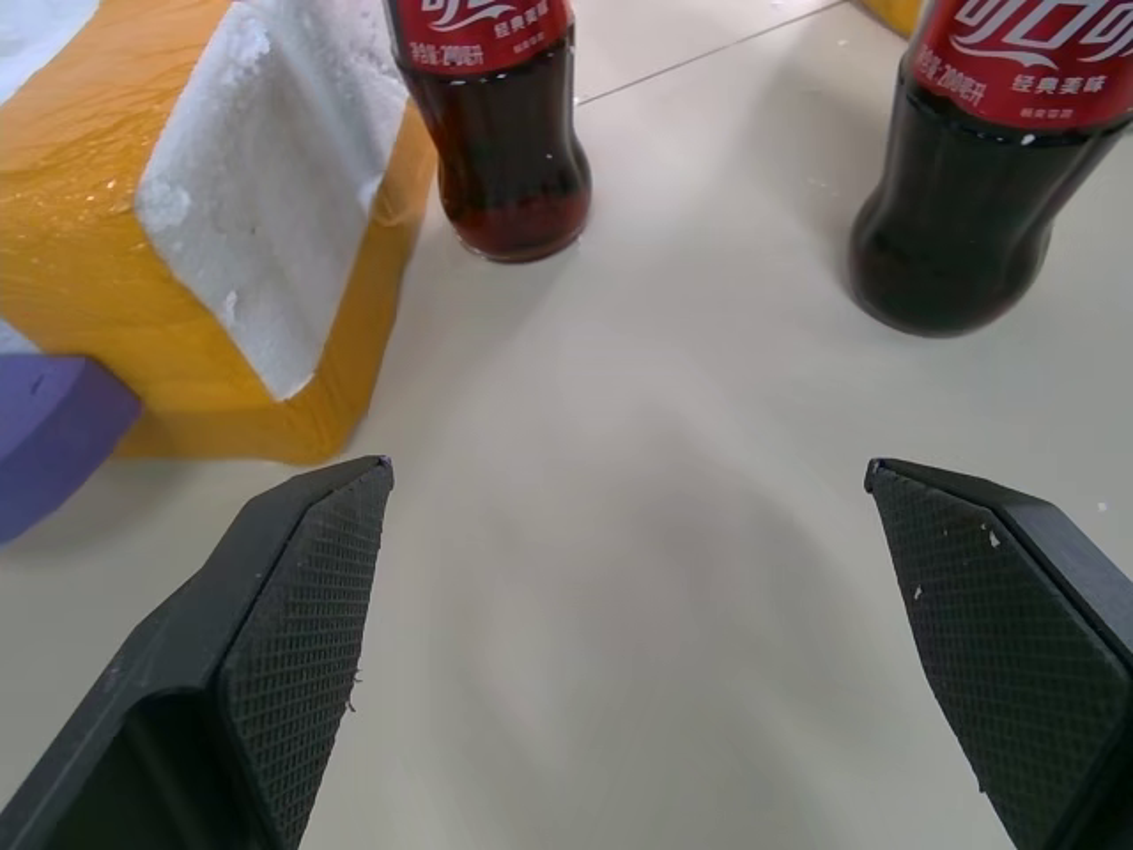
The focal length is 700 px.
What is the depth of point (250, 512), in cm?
7.6
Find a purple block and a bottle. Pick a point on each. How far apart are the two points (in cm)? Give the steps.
Purple block: pixel (68, 411), depth ≈ 17.3 cm
Bottle: pixel (1013, 101), depth ≈ 15.4 cm
Gap across the image ≈ 23.4 cm
Depth gap = 17.3 − 15.4 = 1.9 cm
Total distance = √(gap across the image² + depth gap²) = √(23.4² + 1.9²) = 23.5 cm
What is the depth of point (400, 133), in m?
0.245
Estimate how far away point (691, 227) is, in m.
0.256
